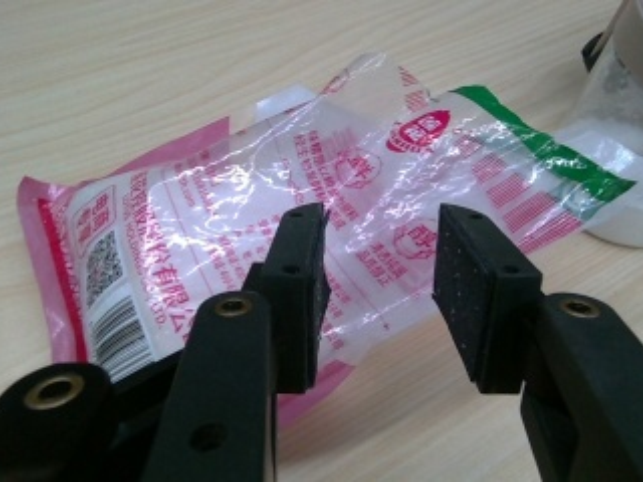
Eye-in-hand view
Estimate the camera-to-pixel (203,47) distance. Roughly 29.3 cm
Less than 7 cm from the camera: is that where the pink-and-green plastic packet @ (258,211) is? No
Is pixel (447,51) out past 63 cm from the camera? No
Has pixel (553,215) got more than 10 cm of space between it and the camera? Yes
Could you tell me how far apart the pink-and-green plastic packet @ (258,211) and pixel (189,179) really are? Roughly 2.8 cm
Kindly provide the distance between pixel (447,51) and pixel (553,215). Roughly 18.6 cm
